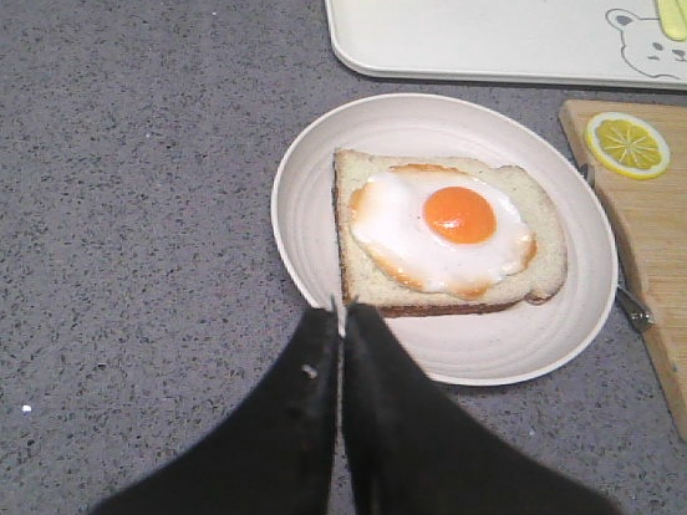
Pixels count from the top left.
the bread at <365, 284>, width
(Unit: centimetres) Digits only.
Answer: 13.4
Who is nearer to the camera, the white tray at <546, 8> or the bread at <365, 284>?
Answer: bread
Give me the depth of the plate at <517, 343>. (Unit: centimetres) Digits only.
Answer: 32.5
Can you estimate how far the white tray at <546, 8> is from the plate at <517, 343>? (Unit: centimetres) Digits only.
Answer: 33.3
